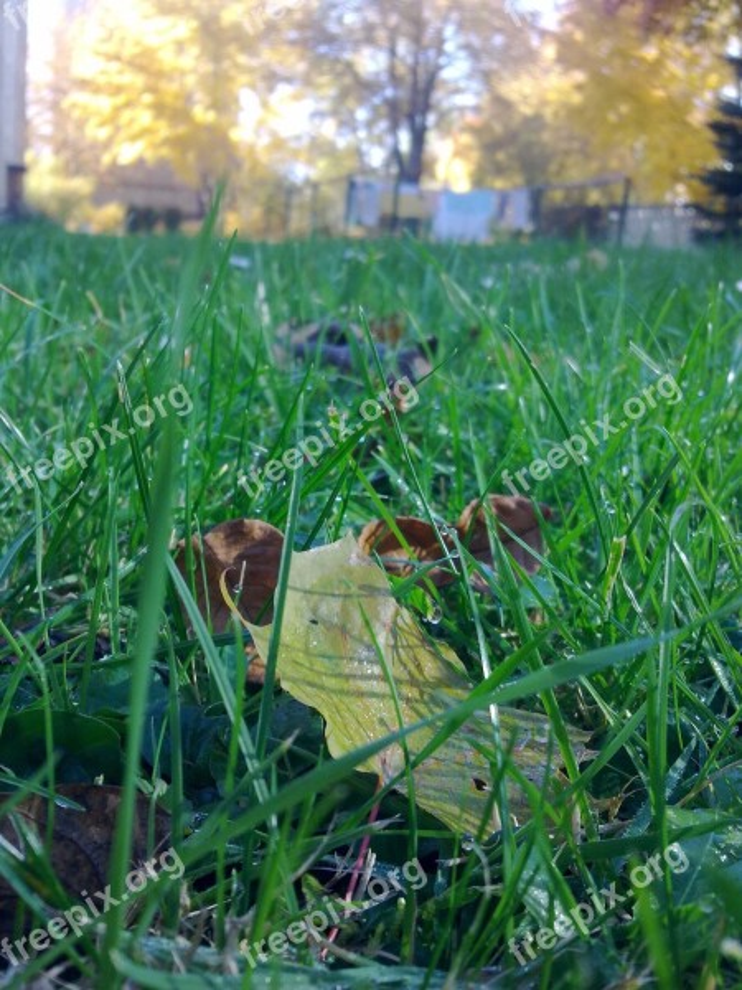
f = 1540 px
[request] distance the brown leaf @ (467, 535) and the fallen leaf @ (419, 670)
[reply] 7.7 centimeters
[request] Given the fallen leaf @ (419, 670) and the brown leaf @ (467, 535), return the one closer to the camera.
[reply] the fallen leaf
